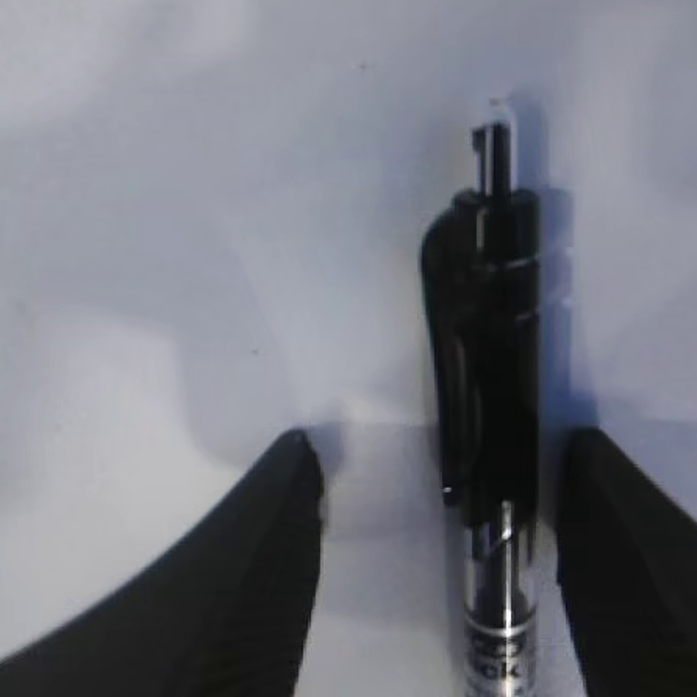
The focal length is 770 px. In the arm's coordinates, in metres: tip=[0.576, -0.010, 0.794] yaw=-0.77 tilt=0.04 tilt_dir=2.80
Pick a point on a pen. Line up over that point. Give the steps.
Pen: at (482, 244)
Where the gripper would land: (434, 453)
Gap right in the image ≈ 0.006 m
Gap up in the image ≈ 0.040 m
Image right, in the arm's axes = (cos(yaw), sin(yaw)) = (cos(-0.77), sin(-0.77)) = (0.718, -0.696)
Image up, in the arm's axes = (-sin(yaw), cos(yaw)) = (0.696, 0.718)
Move = gap right × image right + gap up × image up = 0.006 × (0.718, -0.696) + 0.040 × (0.696, 0.718) = (0.032, 0.025) m
New position = tip + move = (0.576, -0.010) + (0.032, 0.025) = (0.608, 0.015) m
Distance to move = √(0.032² + 0.025²) = 0.041 m
Lined up to begin with (within 0.02 m)? 0.041 ≥ 0.02, so no
